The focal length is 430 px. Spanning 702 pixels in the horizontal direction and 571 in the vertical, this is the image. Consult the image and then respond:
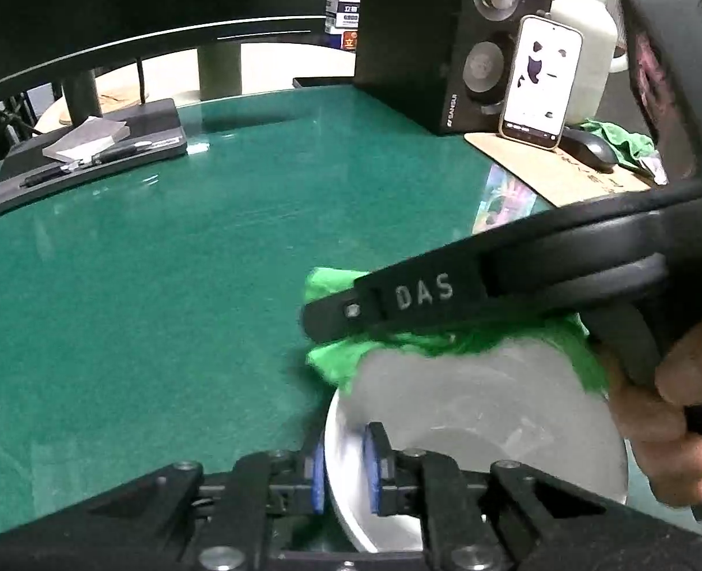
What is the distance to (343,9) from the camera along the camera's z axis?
260.0cm

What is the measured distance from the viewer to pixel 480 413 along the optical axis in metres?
0.172

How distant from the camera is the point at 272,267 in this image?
0.272 m

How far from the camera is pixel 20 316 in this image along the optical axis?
0.224 metres

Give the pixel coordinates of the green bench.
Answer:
(169,291)

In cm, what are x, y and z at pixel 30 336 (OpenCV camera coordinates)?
(-20.2, 2.6, 21.3)

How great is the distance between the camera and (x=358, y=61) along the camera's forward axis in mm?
555

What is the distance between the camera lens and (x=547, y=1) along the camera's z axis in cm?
38.3

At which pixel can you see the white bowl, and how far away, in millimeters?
[480,424], 172 millimeters

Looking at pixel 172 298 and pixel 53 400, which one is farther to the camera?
pixel 172 298

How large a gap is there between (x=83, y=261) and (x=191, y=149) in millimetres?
182

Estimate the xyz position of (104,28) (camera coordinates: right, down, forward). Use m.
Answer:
(-0.224, -0.246, 0.296)

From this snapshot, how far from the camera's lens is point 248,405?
196 millimetres

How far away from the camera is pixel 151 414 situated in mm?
186

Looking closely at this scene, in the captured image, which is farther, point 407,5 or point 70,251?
point 407,5

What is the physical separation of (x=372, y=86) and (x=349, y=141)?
0.568ft

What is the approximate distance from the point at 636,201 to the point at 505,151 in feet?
1.334

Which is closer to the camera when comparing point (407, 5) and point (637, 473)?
point (637, 473)

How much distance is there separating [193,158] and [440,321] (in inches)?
13.97
